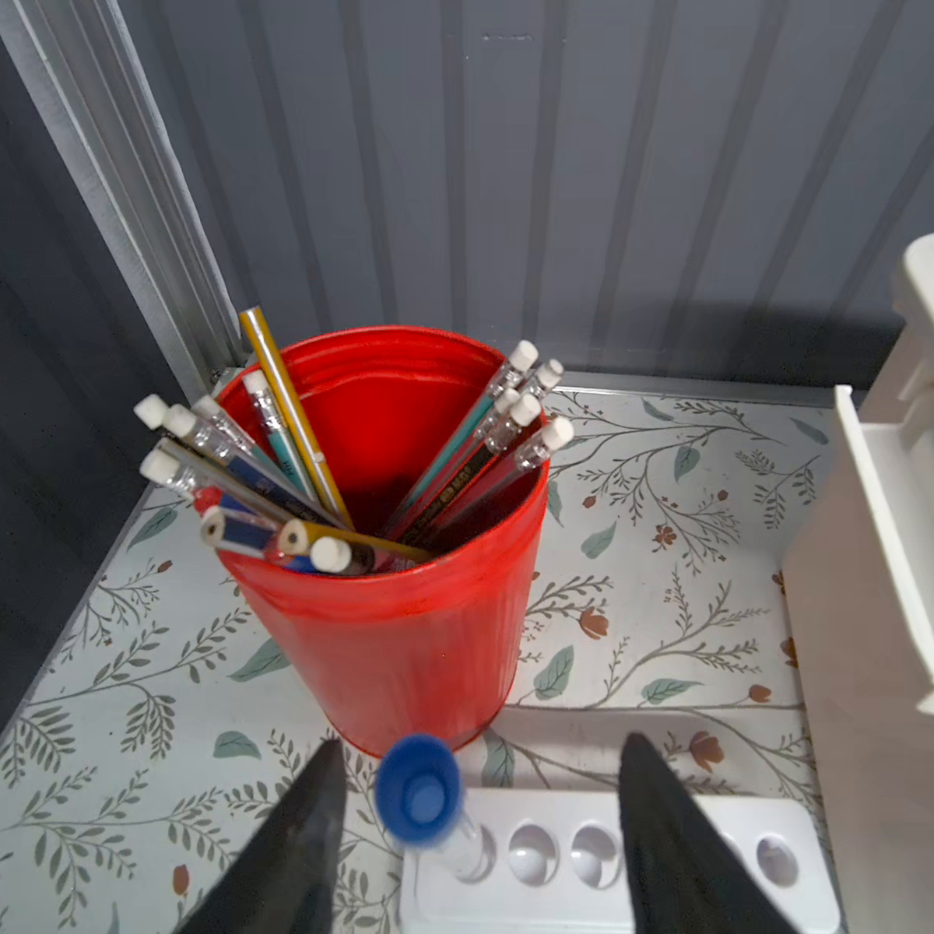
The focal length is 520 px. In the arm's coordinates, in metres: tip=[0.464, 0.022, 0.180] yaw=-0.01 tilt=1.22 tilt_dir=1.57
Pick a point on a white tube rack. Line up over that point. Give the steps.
White tube rack: pixel (541, 905)
Spot straight below the gripper: (480, 874)
Error right in the image: about 0.020 m
Error up in the image: about -0.008 m
Image right, in the arm's axes = (cos(yaw), sin(yaw)) = (cos(-0.01), sin(-0.01)) = (1.000, -0.010)
Image up, in the arm's axes = (-sin(yaw), cos(yaw)) = (0.010, 1.000)
Move = error right * image right + error up * image up = 0.020 * (1.000, -0.010) + (-0.008) * (0.010, 1.000) = (0.020, -0.008) m
Target = tip + move = (0.464, 0.022) + (0.020, -0.008) = (0.484, 0.014) m
Distance to move = sqrt(0.020^2 + (-0.008)^2) = 0.022 m
Lined up to begin with (within 0.02 m)? 0.022 >= 0.02, so no
